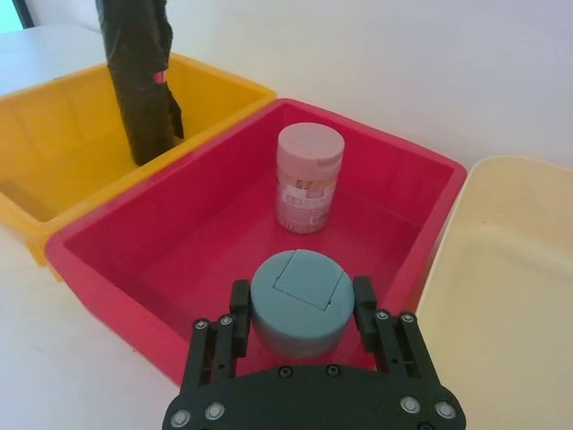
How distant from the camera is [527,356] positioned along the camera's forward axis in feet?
0.800

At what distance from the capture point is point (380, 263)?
0.285m

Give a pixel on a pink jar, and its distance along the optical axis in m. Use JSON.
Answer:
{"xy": [308, 177], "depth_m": 0.254}

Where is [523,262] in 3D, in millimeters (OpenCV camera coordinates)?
(204, 41, 302)

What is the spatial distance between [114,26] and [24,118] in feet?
0.408

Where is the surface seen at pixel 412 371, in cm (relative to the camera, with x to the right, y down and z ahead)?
(4.7, 5.9, 13.1)

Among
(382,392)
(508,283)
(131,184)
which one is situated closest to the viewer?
(382,392)

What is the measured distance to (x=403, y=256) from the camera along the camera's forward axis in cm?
29.1

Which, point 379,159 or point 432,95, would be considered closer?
point 379,159

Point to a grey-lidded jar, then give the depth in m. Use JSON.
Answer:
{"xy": [297, 302], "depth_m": 0.166}

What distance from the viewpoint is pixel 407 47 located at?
34.5 cm

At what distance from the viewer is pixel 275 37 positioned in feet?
1.369

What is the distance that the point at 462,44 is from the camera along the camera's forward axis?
1.046 feet

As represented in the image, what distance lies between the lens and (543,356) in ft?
0.801

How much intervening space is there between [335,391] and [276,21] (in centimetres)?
40.9

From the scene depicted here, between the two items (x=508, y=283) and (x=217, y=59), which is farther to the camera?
(x=217, y=59)

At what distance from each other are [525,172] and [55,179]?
0.414 m

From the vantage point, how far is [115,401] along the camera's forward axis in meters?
0.203

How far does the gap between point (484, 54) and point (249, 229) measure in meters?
0.263
